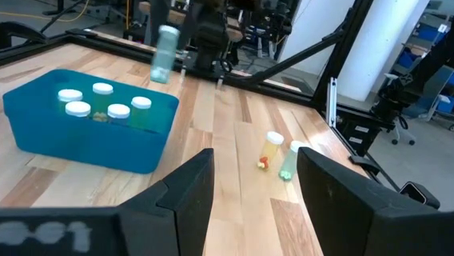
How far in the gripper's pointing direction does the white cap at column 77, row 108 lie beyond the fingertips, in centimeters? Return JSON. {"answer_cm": 19.9}
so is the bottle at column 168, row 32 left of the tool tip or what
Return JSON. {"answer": true}
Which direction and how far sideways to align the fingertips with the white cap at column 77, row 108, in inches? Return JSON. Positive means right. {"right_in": -8.0}
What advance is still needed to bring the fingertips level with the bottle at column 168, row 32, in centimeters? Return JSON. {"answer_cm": 21.9}
